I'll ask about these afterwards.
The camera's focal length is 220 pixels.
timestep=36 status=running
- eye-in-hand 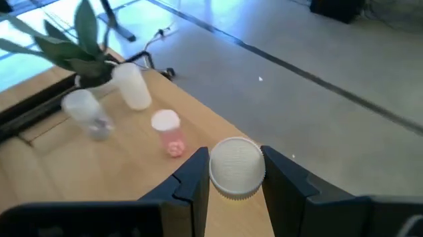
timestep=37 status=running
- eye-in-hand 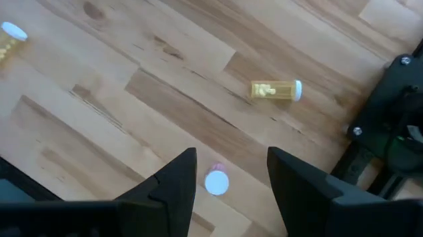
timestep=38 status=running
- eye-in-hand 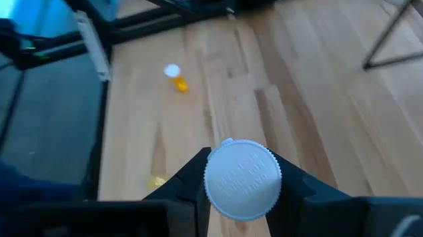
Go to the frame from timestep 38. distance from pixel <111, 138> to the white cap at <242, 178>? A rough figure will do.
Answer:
Approximately 43 centimeters.
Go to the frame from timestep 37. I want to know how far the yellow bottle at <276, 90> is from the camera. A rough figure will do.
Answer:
Depth: 30 centimeters.
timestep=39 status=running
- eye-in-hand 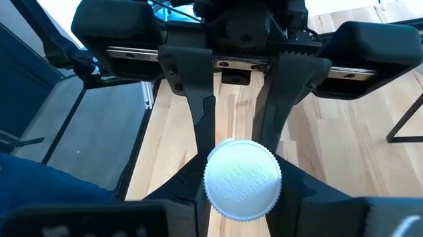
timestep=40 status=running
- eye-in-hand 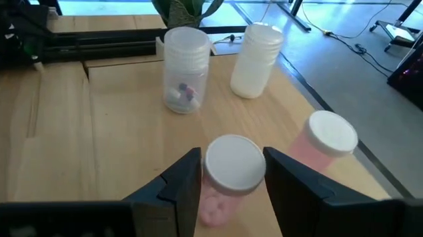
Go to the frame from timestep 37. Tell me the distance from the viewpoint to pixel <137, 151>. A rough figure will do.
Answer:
Roughly 31 centimeters.
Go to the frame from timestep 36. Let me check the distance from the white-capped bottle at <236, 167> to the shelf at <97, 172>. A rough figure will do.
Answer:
22 centimeters
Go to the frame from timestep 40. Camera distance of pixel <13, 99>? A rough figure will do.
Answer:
It's 35 centimeters away.
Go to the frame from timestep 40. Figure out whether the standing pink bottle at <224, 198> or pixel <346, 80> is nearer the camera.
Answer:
The standing pink bottle at <224, 198>.
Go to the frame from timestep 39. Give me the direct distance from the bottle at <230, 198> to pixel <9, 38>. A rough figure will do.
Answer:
They're about 266 centimeters apart.
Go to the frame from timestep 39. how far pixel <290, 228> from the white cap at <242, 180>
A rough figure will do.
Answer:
Around 2 centimeters.
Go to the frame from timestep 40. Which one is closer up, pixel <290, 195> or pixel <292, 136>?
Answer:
It's pixel <290, 195>.
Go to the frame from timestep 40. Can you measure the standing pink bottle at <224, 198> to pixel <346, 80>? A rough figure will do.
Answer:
Roughly 247 centimeters in a straight line.
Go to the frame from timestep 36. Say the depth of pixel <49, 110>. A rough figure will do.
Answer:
Roughly 51 centimeters.
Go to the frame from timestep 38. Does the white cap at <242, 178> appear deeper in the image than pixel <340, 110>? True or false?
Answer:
false
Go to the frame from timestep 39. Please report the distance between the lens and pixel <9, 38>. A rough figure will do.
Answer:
The camera is 191 centimeters from pixel <9, 38>.
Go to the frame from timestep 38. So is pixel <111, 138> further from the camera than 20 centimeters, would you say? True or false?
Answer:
true
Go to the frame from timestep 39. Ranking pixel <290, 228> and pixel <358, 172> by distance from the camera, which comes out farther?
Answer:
The more distant is pixel <358, 172>.
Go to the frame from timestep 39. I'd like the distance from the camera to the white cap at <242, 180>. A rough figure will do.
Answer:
7 centimeters or so.
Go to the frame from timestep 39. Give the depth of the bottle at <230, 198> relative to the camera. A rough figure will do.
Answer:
Depth: 7 centimeters.
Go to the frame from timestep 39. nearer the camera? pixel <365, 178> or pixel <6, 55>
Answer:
Pixel <365, 178> is closest.
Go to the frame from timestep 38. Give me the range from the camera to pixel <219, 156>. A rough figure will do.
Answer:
Roughly 7 centimeters from the viewpoint.
